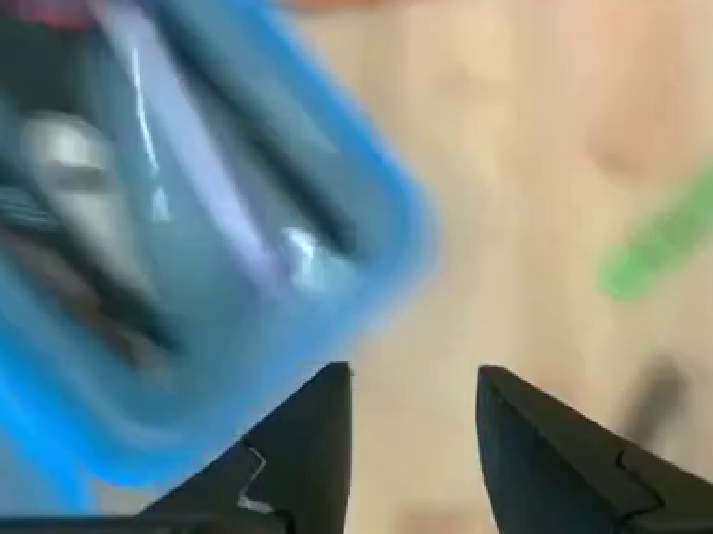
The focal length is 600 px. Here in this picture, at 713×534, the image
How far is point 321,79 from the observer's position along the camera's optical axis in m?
0.239

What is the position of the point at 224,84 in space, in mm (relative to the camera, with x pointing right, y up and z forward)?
(-51, 70, 234)

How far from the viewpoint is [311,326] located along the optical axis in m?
0.237

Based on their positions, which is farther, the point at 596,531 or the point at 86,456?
the point at 86,456

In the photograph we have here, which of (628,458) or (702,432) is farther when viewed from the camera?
(702,432)

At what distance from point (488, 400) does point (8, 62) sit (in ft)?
0.697

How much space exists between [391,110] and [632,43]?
0.397 feet

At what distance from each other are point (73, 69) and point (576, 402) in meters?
0.240

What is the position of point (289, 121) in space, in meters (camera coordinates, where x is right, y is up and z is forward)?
(-0.026, 0.057, 0.238)

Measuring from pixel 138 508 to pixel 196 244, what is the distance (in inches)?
3.96

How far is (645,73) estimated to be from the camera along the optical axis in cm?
27.8

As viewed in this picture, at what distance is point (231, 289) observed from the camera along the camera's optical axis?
0.233 m

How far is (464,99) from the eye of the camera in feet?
0.854

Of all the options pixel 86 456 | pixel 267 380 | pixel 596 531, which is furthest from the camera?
pixel 267 380

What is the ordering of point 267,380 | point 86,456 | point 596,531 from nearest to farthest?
point 596,531 < point 86,456 < point 267,380

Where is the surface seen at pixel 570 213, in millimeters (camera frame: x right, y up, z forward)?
(94, 24, 265)

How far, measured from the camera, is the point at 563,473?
69 millimetres

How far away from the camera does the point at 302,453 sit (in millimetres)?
70

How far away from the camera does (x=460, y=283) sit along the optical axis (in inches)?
9.93

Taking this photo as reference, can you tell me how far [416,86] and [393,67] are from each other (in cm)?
1.2

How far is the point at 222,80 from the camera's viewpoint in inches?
9.21

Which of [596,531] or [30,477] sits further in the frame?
[30,477]

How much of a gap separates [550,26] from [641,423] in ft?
0.593
